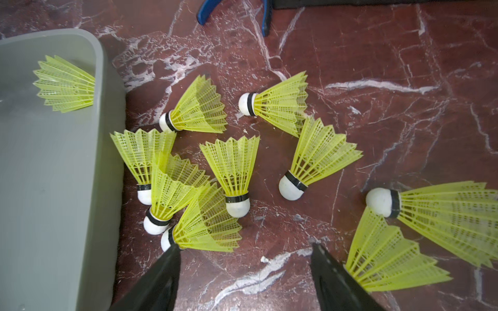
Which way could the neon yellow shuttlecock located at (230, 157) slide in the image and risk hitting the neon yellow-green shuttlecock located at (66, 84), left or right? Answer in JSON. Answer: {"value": "left"}
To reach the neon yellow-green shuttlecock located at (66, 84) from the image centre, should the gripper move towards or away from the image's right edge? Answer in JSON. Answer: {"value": "away from"}
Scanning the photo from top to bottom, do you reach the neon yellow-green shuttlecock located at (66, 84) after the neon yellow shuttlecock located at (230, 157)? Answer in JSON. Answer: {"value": "no"}
